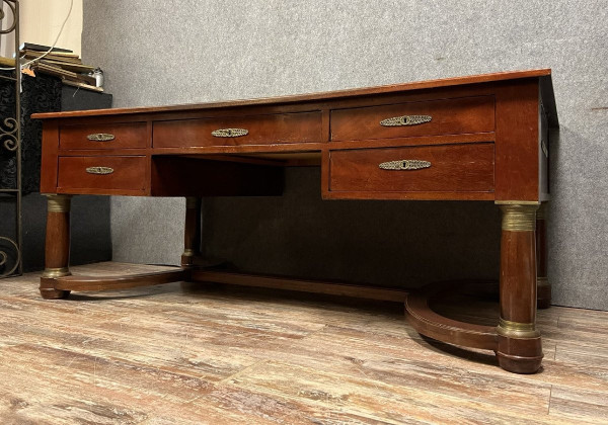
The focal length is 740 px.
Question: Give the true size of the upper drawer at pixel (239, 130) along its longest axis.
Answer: 0.54 m

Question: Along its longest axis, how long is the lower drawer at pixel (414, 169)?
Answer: 0.46 m

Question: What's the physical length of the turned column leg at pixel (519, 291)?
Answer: 0.44 m

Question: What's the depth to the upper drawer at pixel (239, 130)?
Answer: 2.35 m

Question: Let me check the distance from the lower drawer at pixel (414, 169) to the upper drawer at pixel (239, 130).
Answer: 0.60 m

